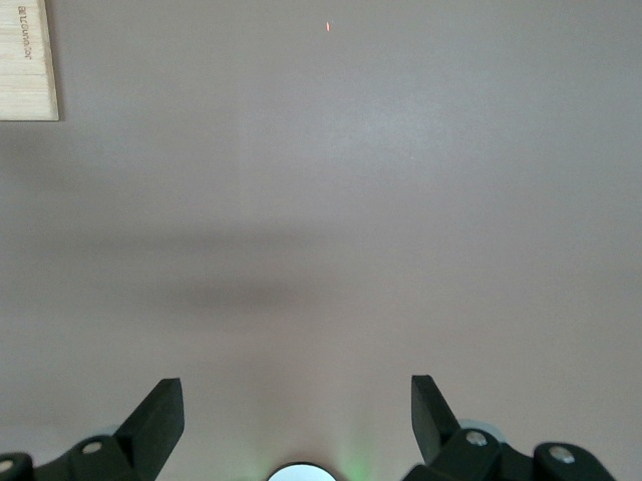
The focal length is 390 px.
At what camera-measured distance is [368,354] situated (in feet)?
2.161

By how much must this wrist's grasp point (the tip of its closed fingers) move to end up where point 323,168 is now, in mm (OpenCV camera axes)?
(11, -173, 439)

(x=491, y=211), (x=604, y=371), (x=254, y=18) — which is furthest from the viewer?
(x=604, y=371)

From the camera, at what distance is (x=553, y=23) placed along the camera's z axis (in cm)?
56.0

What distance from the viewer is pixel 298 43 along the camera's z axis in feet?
1.870

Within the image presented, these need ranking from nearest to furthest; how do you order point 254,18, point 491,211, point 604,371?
point 254,18 < point 491,211 < point 604,371

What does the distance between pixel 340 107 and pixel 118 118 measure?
341 mm

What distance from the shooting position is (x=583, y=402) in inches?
26.36

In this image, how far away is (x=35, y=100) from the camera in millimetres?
586

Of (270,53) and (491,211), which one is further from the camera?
(491,211)

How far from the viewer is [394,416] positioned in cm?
67.9

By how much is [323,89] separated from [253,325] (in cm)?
39.3

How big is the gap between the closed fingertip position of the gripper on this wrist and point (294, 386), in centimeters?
54.4

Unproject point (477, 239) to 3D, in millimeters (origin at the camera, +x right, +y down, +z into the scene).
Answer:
(247, -3, 620)

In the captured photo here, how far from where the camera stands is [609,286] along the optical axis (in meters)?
0.631

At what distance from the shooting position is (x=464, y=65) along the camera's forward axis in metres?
0.572

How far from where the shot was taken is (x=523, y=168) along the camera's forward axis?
59.9cm

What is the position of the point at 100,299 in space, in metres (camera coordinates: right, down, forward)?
(-0.373, 0.096, 0.646)

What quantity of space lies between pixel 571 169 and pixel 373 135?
0.313 m

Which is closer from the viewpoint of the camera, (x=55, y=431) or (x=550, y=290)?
(x=550, y=290)

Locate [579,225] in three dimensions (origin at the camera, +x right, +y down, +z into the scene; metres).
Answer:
(0.408, -0.026, 0.614)

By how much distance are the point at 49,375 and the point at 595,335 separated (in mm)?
940

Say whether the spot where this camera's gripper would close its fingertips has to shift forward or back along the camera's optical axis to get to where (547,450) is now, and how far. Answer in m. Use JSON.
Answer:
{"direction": "back", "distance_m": 0.065}

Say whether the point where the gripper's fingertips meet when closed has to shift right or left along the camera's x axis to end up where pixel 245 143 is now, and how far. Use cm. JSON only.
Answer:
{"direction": "left", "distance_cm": 11.0}

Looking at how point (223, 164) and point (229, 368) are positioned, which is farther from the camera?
point (229, 368)

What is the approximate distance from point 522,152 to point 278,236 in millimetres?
401

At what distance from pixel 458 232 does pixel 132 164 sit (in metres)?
0.526
